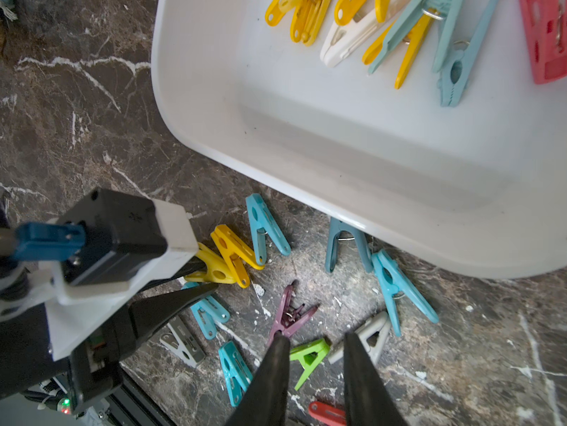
Question: On which side should I place a label so it stays clear of the red clothespin at pixel (551, 16), left or right?
Answer: left

Question: With x increasing toward the image's left edge, which of the green clothespin at pixel (310, 352) or the grey clothespin at pixel (178, 340) has the smaller x?
Answer: the green clothespin

Question: Suppose each object is pasted where the other one was. Is the green clothespin at pixel (310, 352) now to the right or left of the grey clothespin at pixel (178, 340)?
Answer: left

Question: Under the convention that brightness falls off with distance from the lens in a depth image, which object shows up more dimly, the grey clothespin at pixel (178, 340) or the red clothespin at pixel (551, 16)?
Answer: the grey clothespin

Question: Would a stick that only spans the distance from the camera to the grey clothespin at pixel (178, 340) be long enough to touch the red clothespin at pixel (551, 16) from the camera?
Answer: yes

Question: Camera's-eye view: which sideways move, left or right, would carry the gripper clear of the red clothespin at pixel (551, 16)?
Answer: left

